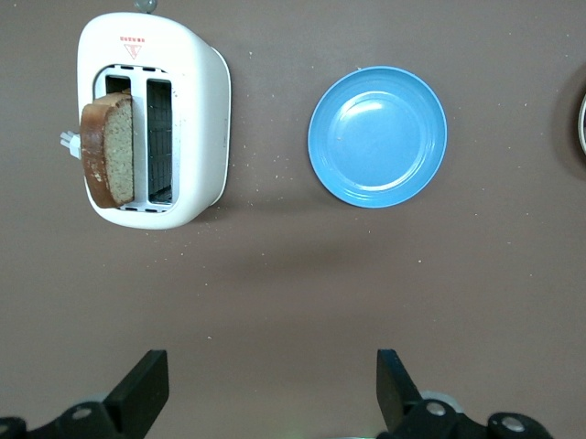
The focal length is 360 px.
Does the left side of the frame lie nearer to the brown crust than the right side does?
[A] yes
[B] no
=> A
Measured horizontally, which side edge of the photo is a longer distance from the brown crust: right or left?
[A] right
[B] left
=> A
